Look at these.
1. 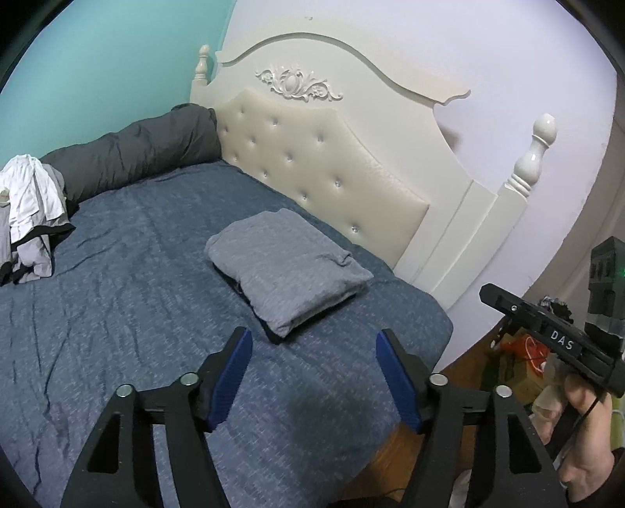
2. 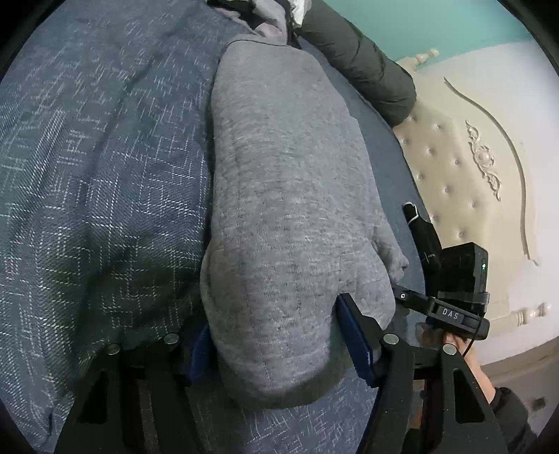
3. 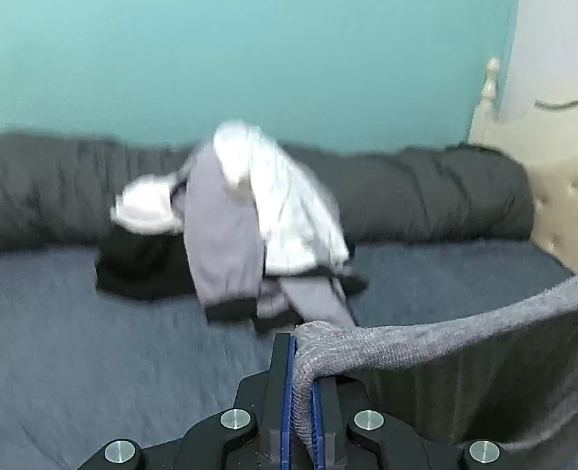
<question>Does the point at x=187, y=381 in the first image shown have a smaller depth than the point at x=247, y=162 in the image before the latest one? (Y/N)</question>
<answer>Y</answer>
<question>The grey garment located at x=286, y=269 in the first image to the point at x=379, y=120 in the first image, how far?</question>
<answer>44.7 centimetres</answer>
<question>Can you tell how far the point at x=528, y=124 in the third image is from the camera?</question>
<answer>104.7 centimetres</answer>
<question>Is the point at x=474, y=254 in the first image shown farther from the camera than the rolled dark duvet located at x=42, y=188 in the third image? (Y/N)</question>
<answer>N</answer>
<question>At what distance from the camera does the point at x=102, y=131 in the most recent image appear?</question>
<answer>99.6 centimetres</answer>
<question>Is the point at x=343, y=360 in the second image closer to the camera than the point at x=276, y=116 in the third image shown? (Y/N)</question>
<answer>Y</answer>
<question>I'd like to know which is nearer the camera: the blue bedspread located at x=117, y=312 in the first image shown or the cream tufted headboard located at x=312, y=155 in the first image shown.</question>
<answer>the blue bedspread</answer>
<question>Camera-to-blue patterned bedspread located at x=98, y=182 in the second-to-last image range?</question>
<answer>7.6 centimetres</answer>
